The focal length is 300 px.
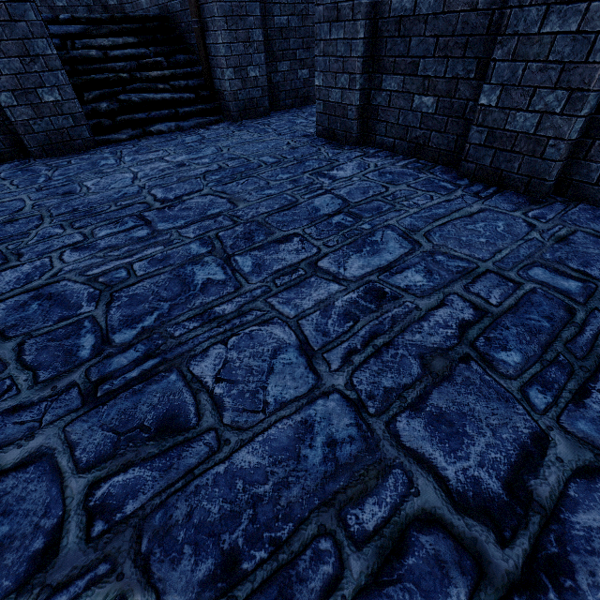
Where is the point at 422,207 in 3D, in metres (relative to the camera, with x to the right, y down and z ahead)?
(1.27, -0.96, 3.11)

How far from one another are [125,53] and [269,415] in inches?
335

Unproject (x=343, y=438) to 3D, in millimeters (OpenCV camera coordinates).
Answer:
(201, 638, 1384)

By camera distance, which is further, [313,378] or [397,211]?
[397,211]

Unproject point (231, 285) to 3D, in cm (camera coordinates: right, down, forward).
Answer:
(-52, -11, 227)

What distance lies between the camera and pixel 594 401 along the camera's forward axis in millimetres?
1466

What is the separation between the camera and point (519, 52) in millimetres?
2791

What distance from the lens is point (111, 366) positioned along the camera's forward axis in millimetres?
1748

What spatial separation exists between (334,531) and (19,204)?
4734 mm

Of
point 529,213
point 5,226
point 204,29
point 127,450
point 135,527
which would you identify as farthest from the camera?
point 204,29

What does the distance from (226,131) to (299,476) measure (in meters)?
6.38

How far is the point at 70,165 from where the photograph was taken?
470cm

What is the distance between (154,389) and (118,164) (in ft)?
14.6

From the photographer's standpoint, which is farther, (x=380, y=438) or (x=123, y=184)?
(x=123, y=184)

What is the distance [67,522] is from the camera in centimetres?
118

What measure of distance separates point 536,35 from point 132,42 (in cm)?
782

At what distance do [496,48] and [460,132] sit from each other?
0.85 m

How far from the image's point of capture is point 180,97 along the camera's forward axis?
6402mm

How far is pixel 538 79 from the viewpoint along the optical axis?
2.77 metres

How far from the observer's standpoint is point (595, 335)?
177cm

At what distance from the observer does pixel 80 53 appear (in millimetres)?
6074

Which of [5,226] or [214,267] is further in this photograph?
[5,226]

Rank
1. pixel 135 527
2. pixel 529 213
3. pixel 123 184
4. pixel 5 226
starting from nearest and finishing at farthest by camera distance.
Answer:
pixel 135 527 < pixel 529 213 < pixel 5 226 < pixel 123 184
